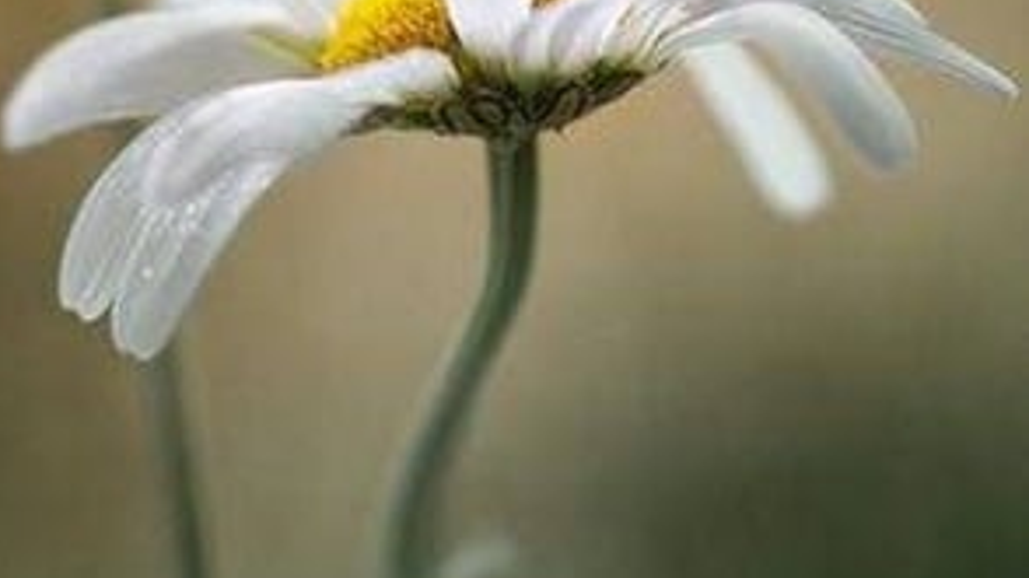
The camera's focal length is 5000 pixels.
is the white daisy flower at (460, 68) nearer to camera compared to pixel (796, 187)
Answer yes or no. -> Yes
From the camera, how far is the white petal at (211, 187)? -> 21.1 cm
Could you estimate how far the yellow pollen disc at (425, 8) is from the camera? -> 22.2 cm
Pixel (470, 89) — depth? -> 21.7 cm
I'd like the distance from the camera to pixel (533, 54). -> 21.5 cm
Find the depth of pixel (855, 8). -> 21.2 cm
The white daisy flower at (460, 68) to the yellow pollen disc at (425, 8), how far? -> 0.6 cm
